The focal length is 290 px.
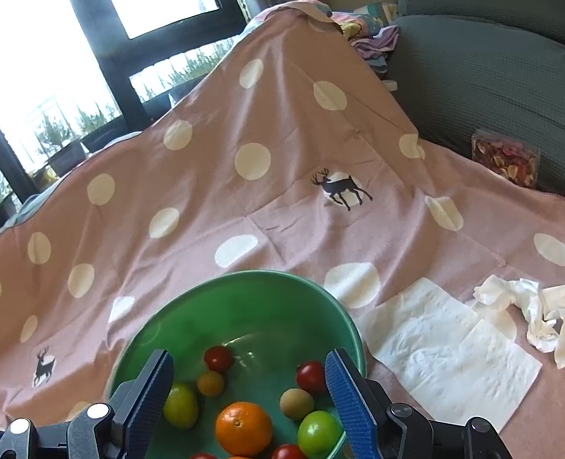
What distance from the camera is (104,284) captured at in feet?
1.413

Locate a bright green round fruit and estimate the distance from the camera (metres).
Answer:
(318,432), 0.161 metres

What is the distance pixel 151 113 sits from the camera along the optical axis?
3.608ft

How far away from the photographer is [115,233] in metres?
0.489

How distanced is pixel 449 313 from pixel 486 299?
0.043m

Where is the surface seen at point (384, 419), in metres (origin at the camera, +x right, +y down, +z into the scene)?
(0.030, 0.051, 0.066)

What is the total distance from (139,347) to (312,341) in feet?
0.519

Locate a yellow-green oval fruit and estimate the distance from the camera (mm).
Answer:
(180, 405), 208 mm

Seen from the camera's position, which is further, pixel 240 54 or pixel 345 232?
pixel 240 54

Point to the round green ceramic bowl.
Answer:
(253, 284)

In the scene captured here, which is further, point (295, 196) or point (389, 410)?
point (295, 196)

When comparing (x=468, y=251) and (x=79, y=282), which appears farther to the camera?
(x=79, y=282)

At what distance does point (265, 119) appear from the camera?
50.9cm

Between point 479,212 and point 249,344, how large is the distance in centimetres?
37.7

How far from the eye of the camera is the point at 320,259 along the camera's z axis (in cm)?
35.3

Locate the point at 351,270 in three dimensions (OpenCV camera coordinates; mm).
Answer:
(80, 45, 328)

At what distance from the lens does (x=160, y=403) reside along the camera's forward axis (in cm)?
8.5

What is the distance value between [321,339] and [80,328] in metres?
0.392

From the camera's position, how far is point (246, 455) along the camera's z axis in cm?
16.4

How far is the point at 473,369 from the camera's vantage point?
193 mm
